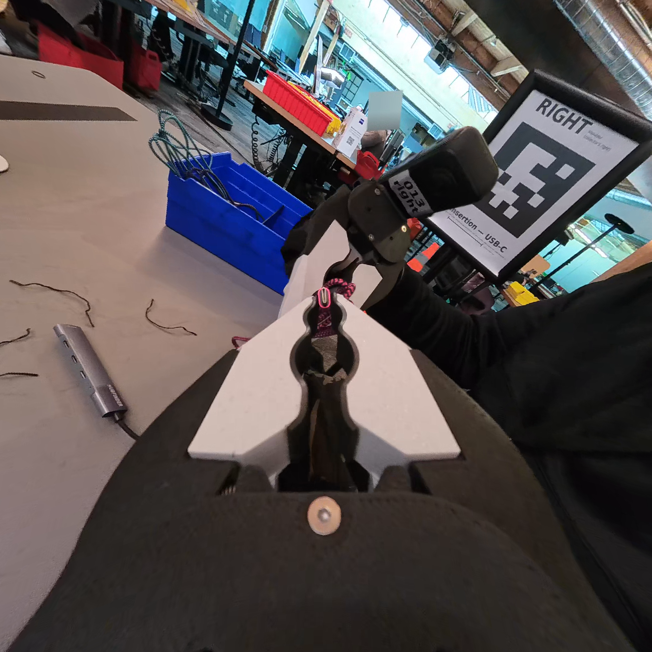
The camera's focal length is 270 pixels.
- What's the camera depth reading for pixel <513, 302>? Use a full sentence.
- Seen from the camera, pixel <513, 302> lies at a depth of 2.24 m.
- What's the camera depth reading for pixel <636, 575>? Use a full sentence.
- Seen from the camera, pixel <636, 575> lies at a depth of 0.20 m.
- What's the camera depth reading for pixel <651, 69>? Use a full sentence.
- Seen from the camera, pixel <651, 69> lies at a depth of 2.69 m.
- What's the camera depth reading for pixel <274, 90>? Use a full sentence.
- Seen from the camera, pixel <274, 90> lies at a depth of 1.54 m.
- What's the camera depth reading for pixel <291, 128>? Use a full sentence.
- Seen from the camera, pixel <291, 128> lies at a depth of 1.64 m.
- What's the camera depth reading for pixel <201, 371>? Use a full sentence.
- Seen from the camera, pixel <201, 371> lies at a depth of 0.32 m.
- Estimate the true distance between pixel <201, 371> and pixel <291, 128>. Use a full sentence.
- The distance from pixel <201, 371> to pixel <291, 128> is 1.81 m.
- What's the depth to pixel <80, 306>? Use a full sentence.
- The camera depth at pixel <80, 306> is 0.30 m.
